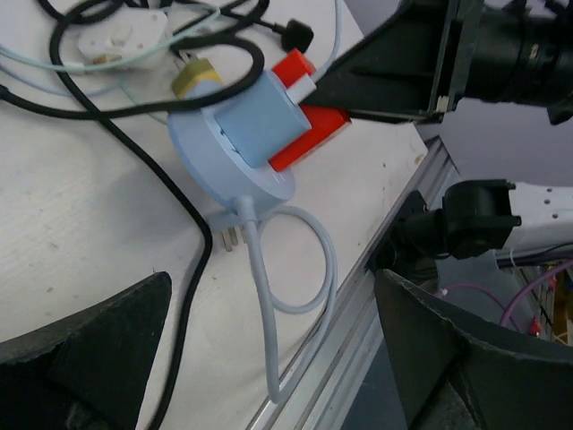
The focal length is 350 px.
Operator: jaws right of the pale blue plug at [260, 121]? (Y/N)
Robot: Y
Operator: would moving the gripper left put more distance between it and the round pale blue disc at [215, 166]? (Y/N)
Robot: N
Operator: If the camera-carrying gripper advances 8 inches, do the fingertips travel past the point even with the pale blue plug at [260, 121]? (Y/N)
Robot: Y
